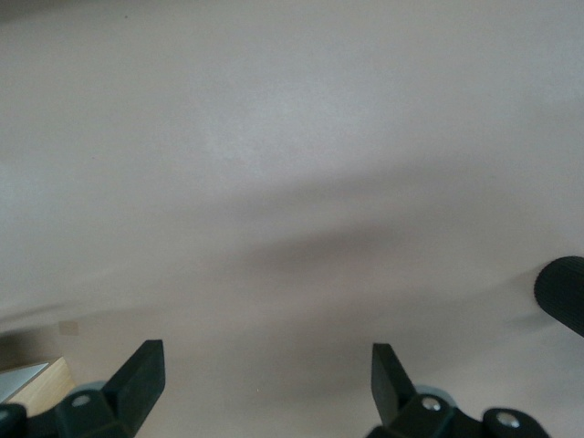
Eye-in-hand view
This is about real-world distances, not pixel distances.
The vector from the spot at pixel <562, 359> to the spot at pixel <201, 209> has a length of 57.8 centimeters.
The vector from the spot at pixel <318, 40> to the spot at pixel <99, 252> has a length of 41.7 centimeters.
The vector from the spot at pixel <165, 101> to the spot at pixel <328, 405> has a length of 50.2 centimeters.
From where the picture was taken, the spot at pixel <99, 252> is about 50.2 centimeters away.
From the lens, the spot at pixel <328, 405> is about 54.3 centimeters away.
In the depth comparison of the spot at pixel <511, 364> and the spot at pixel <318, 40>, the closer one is the spot at pixel <318, 40>.
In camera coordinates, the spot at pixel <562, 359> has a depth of 52.6 centimeters.
